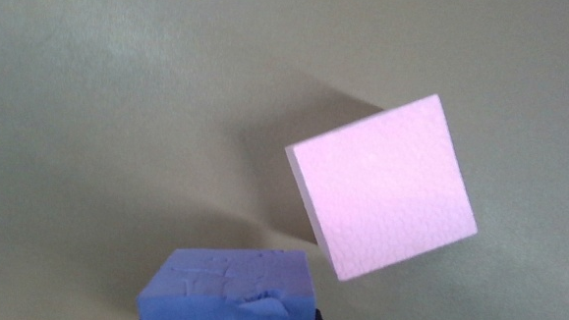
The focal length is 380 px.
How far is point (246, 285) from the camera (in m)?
0.135
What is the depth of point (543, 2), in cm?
20.2
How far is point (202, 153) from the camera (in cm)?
21.2
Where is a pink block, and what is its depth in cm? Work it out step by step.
Pixel: (379, 178)
Endpoints: (361, 120), (409, 257)
Size in pixels = sqrt((409 - 361)^2 + (257 - 120)^2) = 145 px
True size: about 5.9 cm
Distance = focal length * true size / size in pixels = 380 * 5.9 / 145 = 15.5 cm
